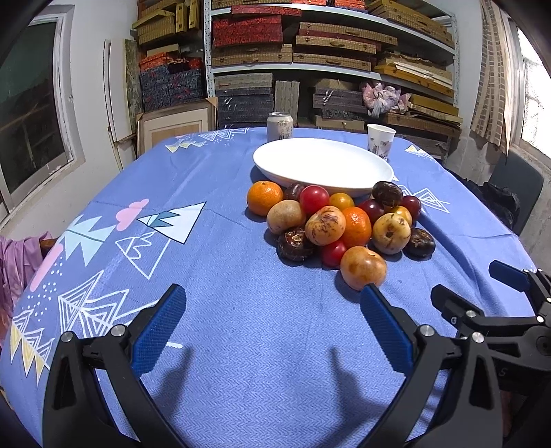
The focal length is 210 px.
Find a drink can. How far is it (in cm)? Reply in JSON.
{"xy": [280, 123], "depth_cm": 45.2}
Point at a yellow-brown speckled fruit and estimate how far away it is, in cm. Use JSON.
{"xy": [326, 226], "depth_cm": 18.5}
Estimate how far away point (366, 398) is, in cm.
10.1
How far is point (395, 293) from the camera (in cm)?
17.5
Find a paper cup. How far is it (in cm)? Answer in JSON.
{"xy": [379, 135], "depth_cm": 40.8}
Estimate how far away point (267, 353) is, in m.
0.139
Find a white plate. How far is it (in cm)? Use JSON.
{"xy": [339, 167], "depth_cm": 39.5}
